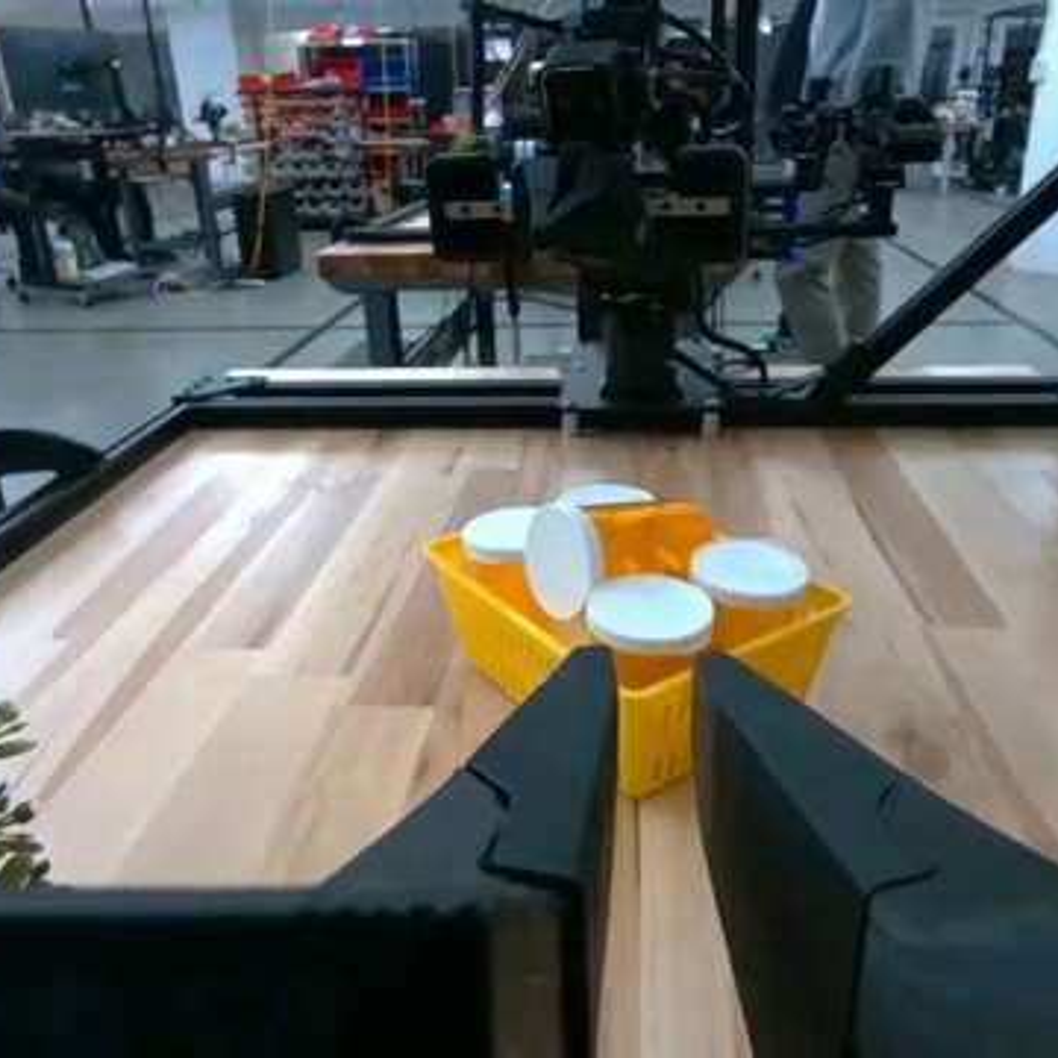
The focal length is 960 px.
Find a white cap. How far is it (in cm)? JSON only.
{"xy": [650, 612], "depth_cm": 33.6}
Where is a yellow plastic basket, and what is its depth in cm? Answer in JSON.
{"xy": [515, 650], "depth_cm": 37.0}
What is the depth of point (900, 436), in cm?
71.2
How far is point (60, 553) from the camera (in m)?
0.559
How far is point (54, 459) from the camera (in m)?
0.626
